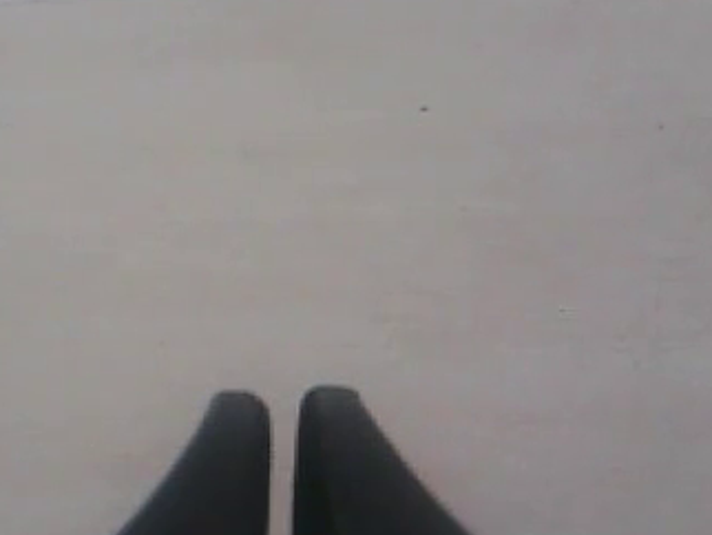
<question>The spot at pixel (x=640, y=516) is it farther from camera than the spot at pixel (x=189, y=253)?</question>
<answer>No.</answer>
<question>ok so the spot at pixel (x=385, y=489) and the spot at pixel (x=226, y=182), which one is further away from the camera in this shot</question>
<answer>The spot at pixel (x=226, y=182).</answer>
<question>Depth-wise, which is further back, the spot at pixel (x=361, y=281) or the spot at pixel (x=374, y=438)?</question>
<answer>The spot at pixel (x=361, y=281).</answer>
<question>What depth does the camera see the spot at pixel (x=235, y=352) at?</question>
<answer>397 mm.</answer>
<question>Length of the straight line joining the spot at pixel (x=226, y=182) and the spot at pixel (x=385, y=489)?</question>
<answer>407 mm.</answer>
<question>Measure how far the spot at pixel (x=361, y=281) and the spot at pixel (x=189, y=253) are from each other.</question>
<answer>76 mm.</answer>
